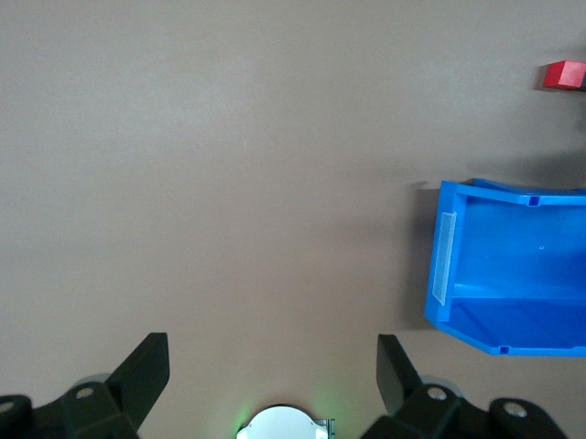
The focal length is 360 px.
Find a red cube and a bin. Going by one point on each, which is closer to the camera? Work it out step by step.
Red cube: at (565, 75), depth: about 52.1 cm
Bin: at (439, 261), depth: about 57.8 cm
Depths: 52.1 < 57.8
Answer: red cube
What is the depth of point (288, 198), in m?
0.60
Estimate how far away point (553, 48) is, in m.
0.55
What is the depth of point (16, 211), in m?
0.61
